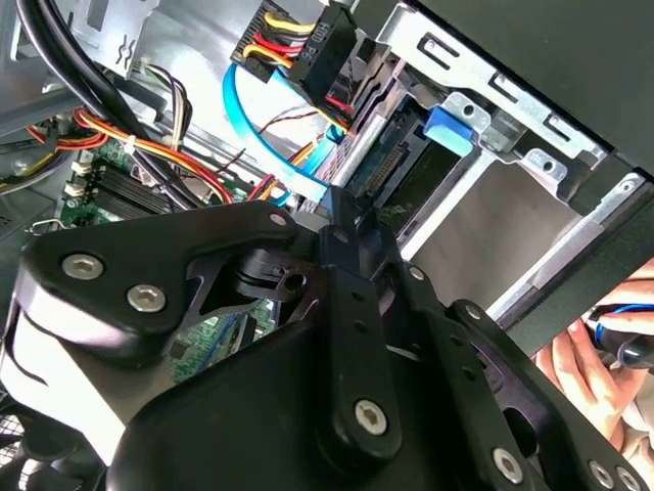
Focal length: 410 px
[request] For this image, determine the depth of the spot at pixel column 601, row 388. No need to be exact. Tell me briefly.
[reply] That's 35 cm.
[request] Between the spot at pixel column 530, row 91 and the spot at pixel column 205, row 129, how much farther out is the latter? No need to be exact. Tell me briefly.
[reply] About 18 cm.
[request] In terms of distance to the camera, which is greater: the spot at pixel column 51, row 132 or the spot at pixel column 263, row 417? Tell me briefly.
[reply] I think the spot at pixel column 51, row 132.
[request] Give me the depth of the spot at pixel column 387, row 447. No need to be exact. Tell me briefly.
[reply] About 6 cm from the camera.
